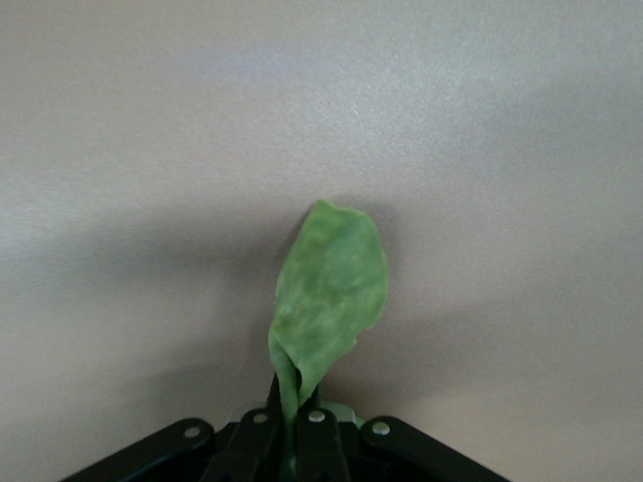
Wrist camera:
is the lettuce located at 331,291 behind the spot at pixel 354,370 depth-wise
No.

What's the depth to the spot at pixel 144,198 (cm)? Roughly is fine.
15 cm.

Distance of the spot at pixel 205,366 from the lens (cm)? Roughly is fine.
17 cm.

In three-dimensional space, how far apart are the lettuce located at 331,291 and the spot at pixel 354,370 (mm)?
45 mm.

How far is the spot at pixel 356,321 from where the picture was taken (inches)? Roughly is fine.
6 in.

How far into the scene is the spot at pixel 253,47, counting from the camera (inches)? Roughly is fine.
6 in.

